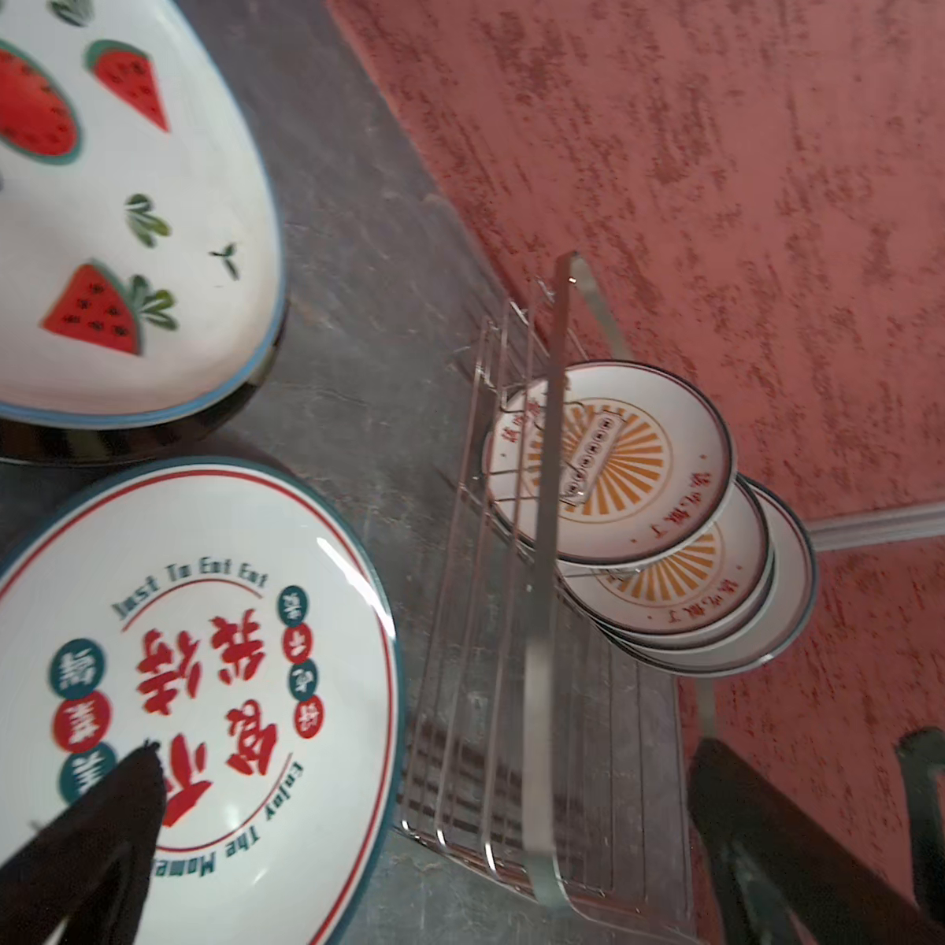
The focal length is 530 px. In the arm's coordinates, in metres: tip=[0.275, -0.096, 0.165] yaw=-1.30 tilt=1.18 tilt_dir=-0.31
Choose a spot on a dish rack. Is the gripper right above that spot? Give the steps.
Dish rack: at (546, 739)
Spot straight below the gripper: (69, 756)
Error right in the image ≈ 0.134 m
Error up in the image ≈ 0.002 m
Image right, in the arm's axes = (cos(yaw), sin(yaw)) = (cos(-1.30), sin(-1.30)) = (0.267, -0.964)
Image up, in the arm's axes = (-sin(yaw), cos(yaw)) = (0.964, 0.267)
Move = error right × image right + error up × image up = 0.134 × (0.267, -0.964) + 0.002 × (0.964, 0.267) = (0.038, -0.129) m
New position = tip + move = (0.275, -0.096) + (0.038, -0.129) = (0.313, -0.225) m
Distance to move = √(0.038² + (-0.129)²) = 0.134 m
Lined up (within 0.02 m)? 0.134 ≥ 0.02, so no
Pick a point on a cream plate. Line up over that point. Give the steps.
Cream plate: at (677, 602)
Spot straight below the gripper: (69, 756)
Error right in the image ≈ 0.393 m
Error up in the image ≈ 0.092 m
Image right, in the arm's axes = (cos(yaw), sin(yaw)) = (cos(-1.30), sin(-1.30)) = (0.267, -0.964)
Image up, in the arm's axes = (-sin(yaw), cos(yaw)) = (0.964, 0.267)
Move = error right × image right + error up × image up = 0.393 × (0.267, -0.964) + 0.092 × (0.964, 0.267) = (0.194, -0.354) m
New position = tip + move = (0.275, -0.096) + (0.194, -0.354) = (0.469, -0.450) m
Distance to move = √(0.194² + (-0.354)²) = 0.404 m
Lined up already (within 0.02 m)? 0.404 ≥ 0.02, so no
